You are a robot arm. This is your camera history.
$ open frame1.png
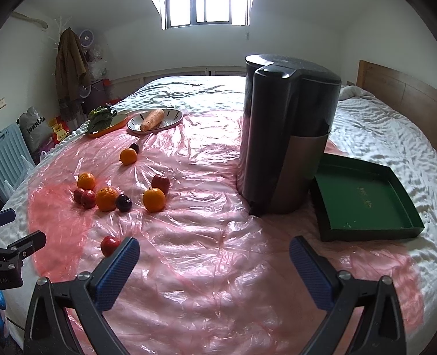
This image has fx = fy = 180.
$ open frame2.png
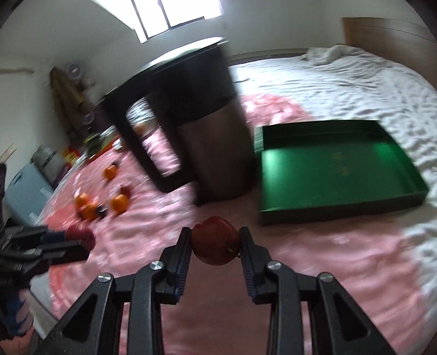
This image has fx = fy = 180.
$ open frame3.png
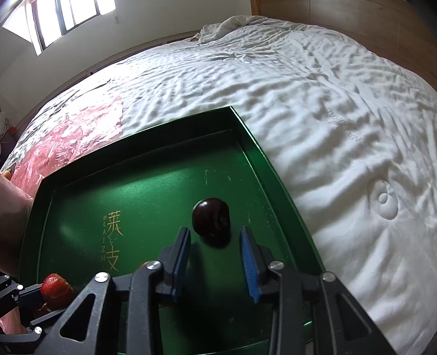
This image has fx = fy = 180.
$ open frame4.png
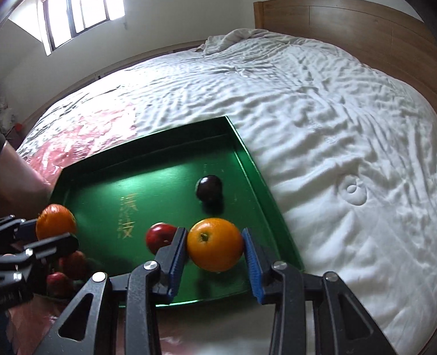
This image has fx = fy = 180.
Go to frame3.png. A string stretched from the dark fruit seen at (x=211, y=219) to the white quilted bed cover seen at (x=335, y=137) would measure seven inches.
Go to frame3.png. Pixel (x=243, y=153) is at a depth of seven inches.
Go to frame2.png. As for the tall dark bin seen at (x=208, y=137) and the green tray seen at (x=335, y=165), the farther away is the green tray.
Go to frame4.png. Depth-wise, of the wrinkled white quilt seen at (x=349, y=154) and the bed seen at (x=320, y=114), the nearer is the wrinkled white quilt.
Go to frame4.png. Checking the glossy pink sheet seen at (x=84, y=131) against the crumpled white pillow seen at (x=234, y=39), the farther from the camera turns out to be the crumpled white pillow.
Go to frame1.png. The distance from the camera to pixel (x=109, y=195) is eleven inches.
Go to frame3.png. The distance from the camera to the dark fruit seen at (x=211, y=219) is five inches.
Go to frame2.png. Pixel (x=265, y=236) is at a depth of eight inches.
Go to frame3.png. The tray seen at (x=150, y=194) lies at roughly seven inches from the camera.
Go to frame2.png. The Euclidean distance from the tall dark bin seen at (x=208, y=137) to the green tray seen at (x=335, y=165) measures nine inches.
